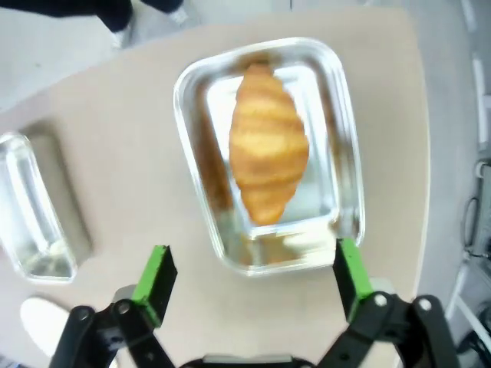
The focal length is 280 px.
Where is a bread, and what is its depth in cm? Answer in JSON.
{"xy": [268, 157], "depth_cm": 20.9}
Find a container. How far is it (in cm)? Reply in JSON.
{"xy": [193, 164], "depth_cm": 21.0}
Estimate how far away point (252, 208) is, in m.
0.240
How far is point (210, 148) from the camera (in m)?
0.247
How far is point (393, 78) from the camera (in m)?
0.225
